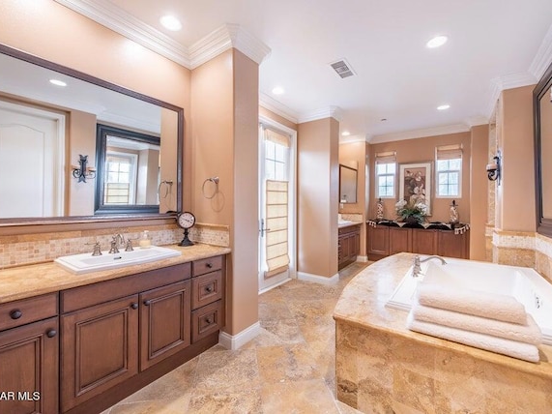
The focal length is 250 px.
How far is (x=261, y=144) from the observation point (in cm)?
343

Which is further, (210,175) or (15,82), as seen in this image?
(210,175)

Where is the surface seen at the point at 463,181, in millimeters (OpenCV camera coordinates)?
(3491, -477, 4489)

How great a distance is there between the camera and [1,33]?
1.51m

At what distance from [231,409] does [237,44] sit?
271 cm

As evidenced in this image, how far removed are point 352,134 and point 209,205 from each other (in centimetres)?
388

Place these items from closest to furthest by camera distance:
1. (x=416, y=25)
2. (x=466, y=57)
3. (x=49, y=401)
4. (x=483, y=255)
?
(x=49, y=401)
(x=416, y=25)
(x=466, y=57)
(x=483, y=255)

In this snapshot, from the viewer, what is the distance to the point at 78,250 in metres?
1.80

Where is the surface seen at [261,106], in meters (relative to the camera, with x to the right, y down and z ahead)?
(-0.19, -1.36, 3.33)

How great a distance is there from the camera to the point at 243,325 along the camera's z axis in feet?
7.31

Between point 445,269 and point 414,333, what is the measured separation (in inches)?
58.3

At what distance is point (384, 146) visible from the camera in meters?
5.32

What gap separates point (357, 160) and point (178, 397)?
16.0 feet

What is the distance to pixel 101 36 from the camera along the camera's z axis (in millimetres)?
1905

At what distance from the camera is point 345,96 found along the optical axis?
328cm

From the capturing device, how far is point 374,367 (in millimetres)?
1376

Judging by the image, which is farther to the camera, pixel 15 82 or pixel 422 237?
pixel 422 237

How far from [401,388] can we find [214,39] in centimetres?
284

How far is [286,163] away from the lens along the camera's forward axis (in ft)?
13.2

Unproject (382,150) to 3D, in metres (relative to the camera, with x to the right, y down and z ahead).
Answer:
(2.34, -1.24, 5.34)

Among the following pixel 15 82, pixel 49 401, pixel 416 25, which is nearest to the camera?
pixel 49 401

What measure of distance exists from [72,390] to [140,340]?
37 cm

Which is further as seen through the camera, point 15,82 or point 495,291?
point 495,291
